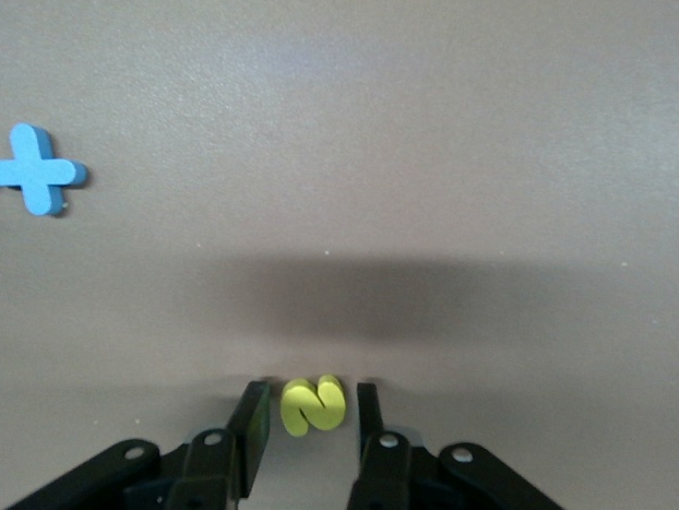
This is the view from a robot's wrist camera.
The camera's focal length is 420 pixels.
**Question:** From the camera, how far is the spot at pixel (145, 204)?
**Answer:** about 15.3 centimetres

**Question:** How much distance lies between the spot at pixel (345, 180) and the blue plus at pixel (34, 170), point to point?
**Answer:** about 10.6 centimetres

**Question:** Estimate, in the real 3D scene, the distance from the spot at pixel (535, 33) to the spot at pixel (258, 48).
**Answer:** about 10.1 centimetres

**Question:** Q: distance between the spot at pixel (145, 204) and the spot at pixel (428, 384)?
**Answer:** about 12.8 centimetres

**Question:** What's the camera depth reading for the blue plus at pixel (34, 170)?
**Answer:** about 14.2 centimetres

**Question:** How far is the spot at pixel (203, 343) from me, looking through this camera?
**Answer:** about 16.1 centimetres

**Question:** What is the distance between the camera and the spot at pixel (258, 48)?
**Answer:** about 14.9 centimetres

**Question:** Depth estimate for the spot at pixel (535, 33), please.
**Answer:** about 15.3 centimetres

